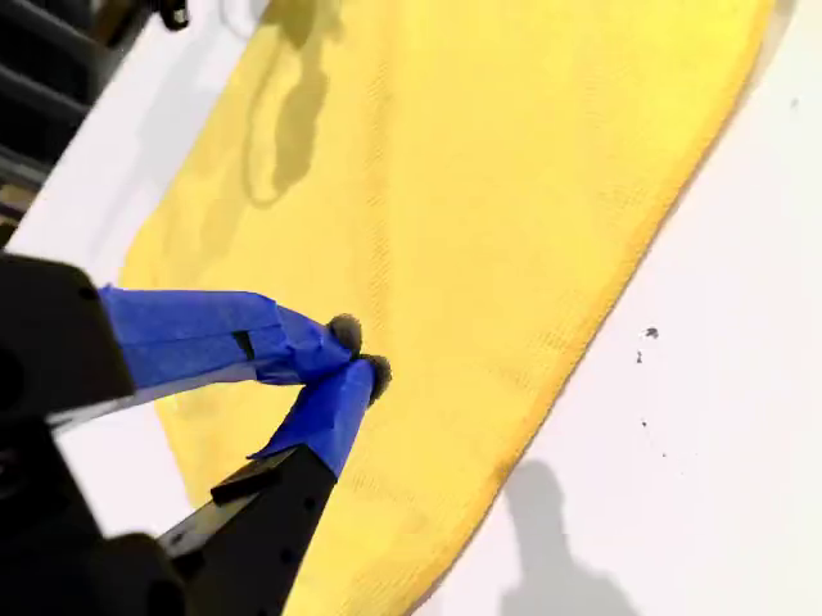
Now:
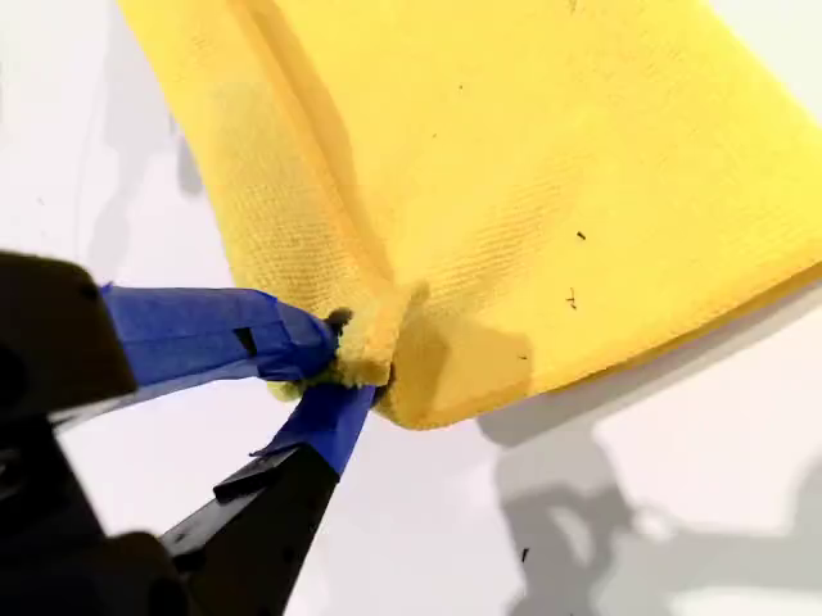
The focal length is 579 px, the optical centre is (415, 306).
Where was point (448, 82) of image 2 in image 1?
hidden
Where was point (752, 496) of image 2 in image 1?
out of view
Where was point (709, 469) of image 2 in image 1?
out of view
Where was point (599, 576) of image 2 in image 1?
out of view
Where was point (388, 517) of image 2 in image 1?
out of view
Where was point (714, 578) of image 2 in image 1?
out of view
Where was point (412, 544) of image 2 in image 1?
out of view
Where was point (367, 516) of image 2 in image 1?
out of view
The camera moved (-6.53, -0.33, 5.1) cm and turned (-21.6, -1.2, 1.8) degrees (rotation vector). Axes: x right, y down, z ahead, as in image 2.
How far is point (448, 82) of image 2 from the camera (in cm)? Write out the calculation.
In image 1: hidden, so can't triangulate
Estimated depth ≈ 18.2 cm
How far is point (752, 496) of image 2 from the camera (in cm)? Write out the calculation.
In image 1: out of view, so can't triangulate
Estimated depth ≈ 15.9 cm
